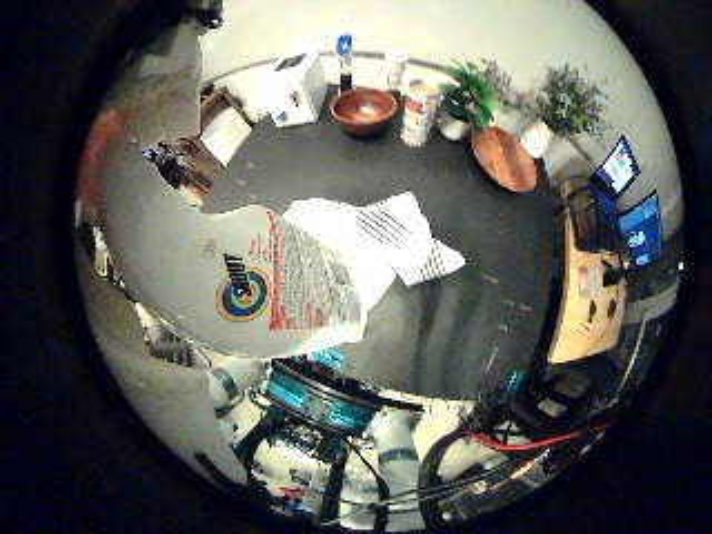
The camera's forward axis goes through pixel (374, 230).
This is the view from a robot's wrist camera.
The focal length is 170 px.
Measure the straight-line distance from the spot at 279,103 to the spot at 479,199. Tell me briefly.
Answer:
Just about 66.6 cm.
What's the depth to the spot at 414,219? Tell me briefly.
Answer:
Around 31.4 cm.
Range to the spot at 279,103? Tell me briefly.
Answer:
39.5 cm or so.
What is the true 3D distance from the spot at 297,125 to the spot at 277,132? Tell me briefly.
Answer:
Roughly 7.9 cm in a straight line.
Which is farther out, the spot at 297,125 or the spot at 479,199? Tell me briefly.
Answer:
I'd go with the spot at 297,125.
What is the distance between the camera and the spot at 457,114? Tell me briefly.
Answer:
Somewhere near 37.9 cm.
